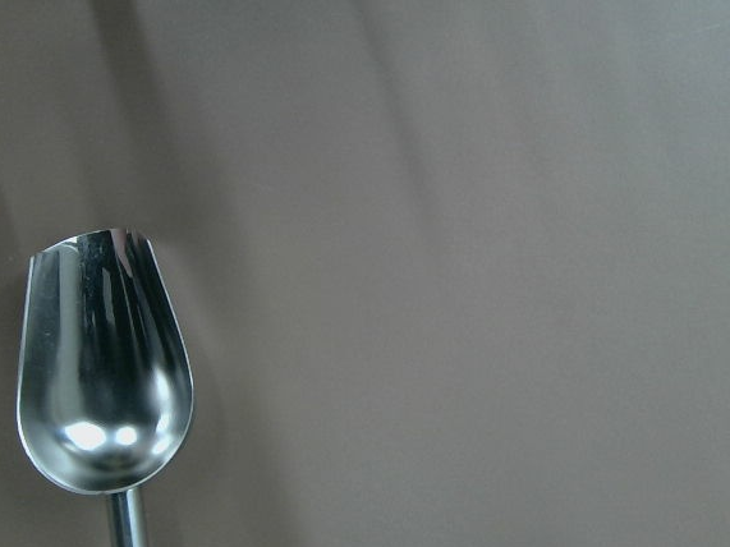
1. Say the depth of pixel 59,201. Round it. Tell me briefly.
From the lens, pixel 59,201 is about 36cm away.
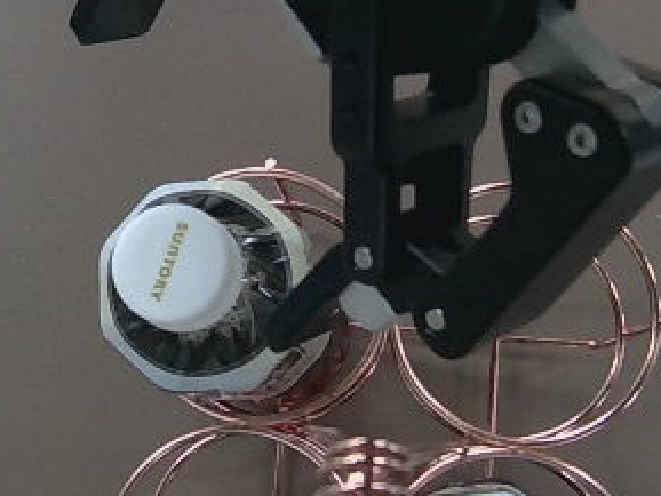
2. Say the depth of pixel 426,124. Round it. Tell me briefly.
From the lens, pixel 426,124 is about 20cm away.
